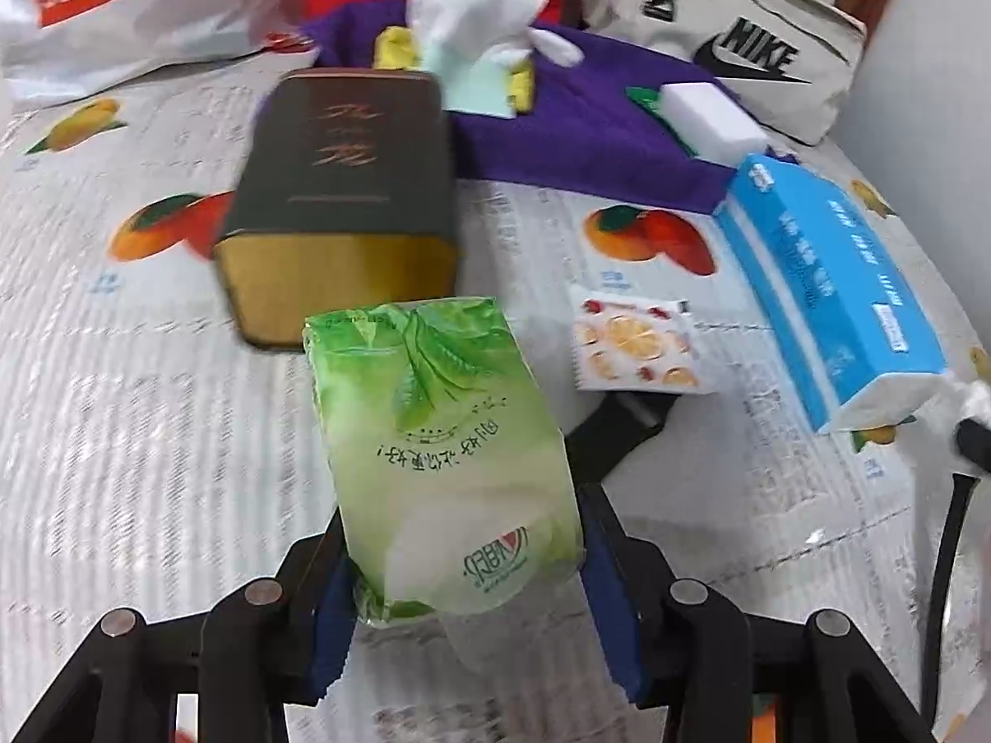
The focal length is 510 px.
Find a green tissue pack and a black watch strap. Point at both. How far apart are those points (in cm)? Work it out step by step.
Green tissue pack: pixel (442, 446), depth ≈ 10.2 cm
Black watch strap: pixel (615, 434), depth ≈ 18.8 cm
Gap in the image plane ≈ 6.2 cm
Depth gap = 18.8 - 10.2 = 8.6 cm
Distance = √(gap in the image plane² + depth gap²) = √(6.2² + 8.6²) = 10.6 cm
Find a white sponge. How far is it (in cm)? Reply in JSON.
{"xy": [714, 117], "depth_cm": 30.5}
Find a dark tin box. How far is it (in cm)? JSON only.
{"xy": [344, 191], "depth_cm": 14.9}
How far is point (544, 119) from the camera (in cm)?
30.6
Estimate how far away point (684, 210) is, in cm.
28.8
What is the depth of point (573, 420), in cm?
18.9
